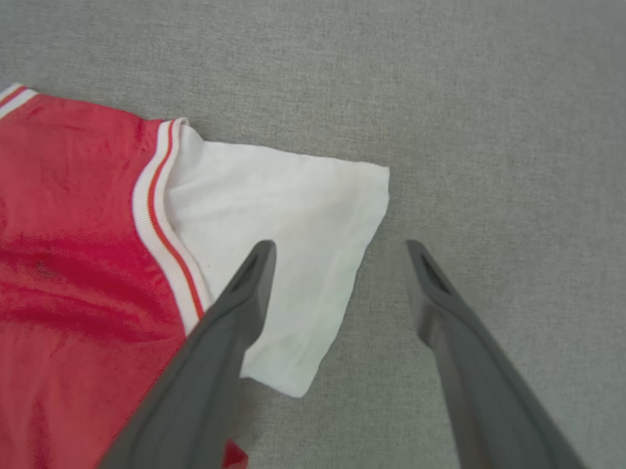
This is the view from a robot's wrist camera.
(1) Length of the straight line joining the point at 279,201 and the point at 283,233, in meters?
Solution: 0.018 m
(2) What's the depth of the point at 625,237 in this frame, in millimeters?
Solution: 199 mm
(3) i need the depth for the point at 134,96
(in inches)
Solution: 7.1 in
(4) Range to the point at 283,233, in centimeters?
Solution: 17.8 cm
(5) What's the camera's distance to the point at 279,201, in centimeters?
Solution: 18.0 cm
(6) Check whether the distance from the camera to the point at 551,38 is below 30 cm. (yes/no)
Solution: Yes
